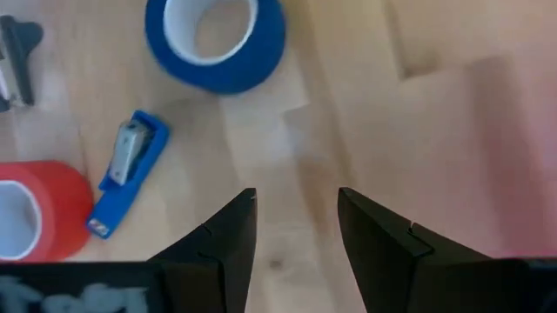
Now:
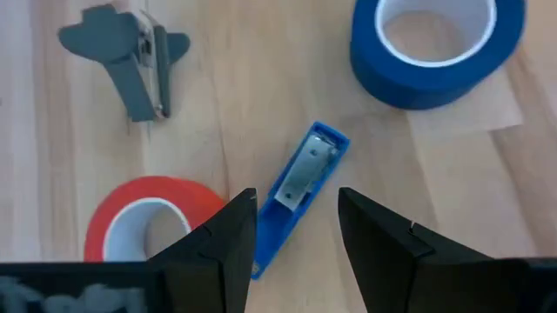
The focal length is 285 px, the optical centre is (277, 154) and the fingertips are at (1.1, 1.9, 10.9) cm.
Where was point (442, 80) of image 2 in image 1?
[222, 75]
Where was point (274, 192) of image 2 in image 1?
[108, 171]
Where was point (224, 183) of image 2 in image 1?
[83, 160]
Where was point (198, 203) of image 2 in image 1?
[58, 181]
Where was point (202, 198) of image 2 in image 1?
[63, 175]
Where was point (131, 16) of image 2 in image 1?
out of view
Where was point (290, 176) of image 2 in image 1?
[115, 158]
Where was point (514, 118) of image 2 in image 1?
[302, 99]
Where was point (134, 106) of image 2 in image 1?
out of view
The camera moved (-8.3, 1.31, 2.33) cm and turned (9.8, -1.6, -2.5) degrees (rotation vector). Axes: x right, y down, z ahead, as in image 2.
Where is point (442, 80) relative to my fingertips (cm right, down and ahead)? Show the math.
In image 1: (222, 75)
Lens distortion: small
With the camera's turn undone = (222, 75) rotated by (-9.8, 1.6, 2.5) degrees = (234, 124)
Parallax in x = 234 - 442 = -208 px
Pixels from centre = 234 - 277 = -43 px
Depth = (focal length * move right - pixels from centre * move ahead) / parallax = (285 * (-8.3) - (-43) * 2.33) / (-208) = (-2365.5 - (-100.19)) / (-208) = -2265.31 / (-208) = 10.9 cm
Right of the camera = (x - centre x) * depth / focal length = (442 - 277) * 10.9 / 285 = 6.3 cm
Down from the camera = (y - centre y) * depth / focal length = (80 - 154) * 10.9 / 285 = -2.8 cm
From the fingertips = (right, down, depth) - fingertips = (6.3, -2.8, 10.9) - (1.1, 1.9, 10.9) = (5.2, -4.7, 0.0) cm
Between the fingers? no
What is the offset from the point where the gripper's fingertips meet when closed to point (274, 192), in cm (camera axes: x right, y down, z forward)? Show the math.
In image 1: (108, 171)
Lens distortion: small
With the camera's turn undone = (108, 171) rotated by (-9.8, 1.6, 2.5) degrees = (113, 213)
Parallax in x = 113 - 274 = -161 px
Pixels from centre = 113 - 277 = -164 px
Depth = (focal length * move right - pixels from centre * move ahead) / parallax = (285 * (-8.3) - (-164) * 2.33) / (-161) = (-2365.5 - (-382.12)) / (-161) = -1983.38 / (-161) = 12.3 cm
Right of the camera = (x - centre x) * depth / focal length = (274 - 277) * 12.3 / 285 = -0.1 cm
Down from the camera = (y - centre y) * depth / focal length = (192 - 154) * 12.3 / 285 = 1.6 cm
From the fingertips = (right, down, depth) - fingertips = (-0.1, 1.6, 12.3) - (1.1, 1.9, 10.9) = (-1.2, -0.3, 1.4) cm
Between the fingers? maybe
